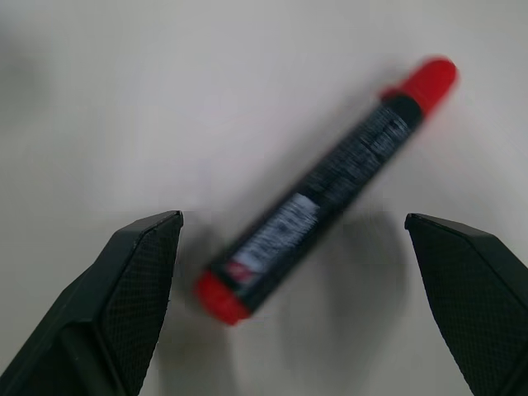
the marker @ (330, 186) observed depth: 10 cm.
